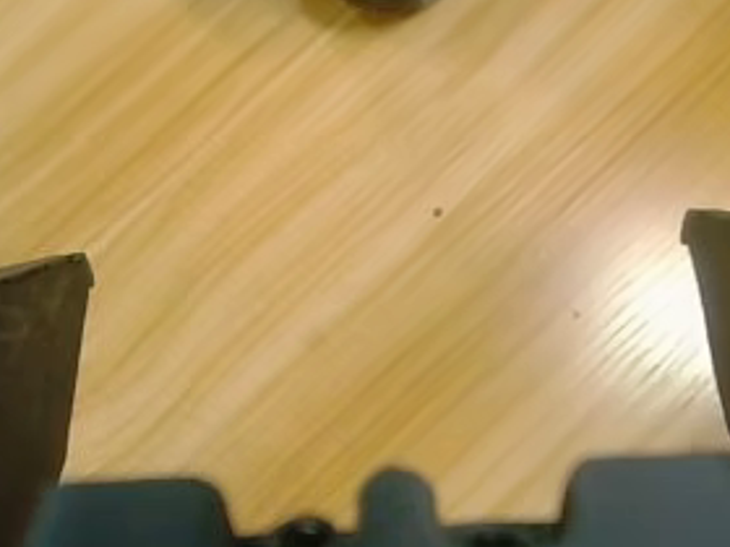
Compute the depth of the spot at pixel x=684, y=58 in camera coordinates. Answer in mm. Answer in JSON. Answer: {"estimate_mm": 329}
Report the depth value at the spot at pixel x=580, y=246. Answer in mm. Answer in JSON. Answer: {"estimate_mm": 312}
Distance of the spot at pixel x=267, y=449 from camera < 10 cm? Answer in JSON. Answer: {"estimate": false}
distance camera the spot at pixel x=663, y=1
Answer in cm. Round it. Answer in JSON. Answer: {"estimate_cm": 34}
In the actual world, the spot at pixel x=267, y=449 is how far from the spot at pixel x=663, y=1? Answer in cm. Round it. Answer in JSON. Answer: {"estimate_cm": 25}
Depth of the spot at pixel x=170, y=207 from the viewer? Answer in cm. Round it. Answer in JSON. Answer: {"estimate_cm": 32}
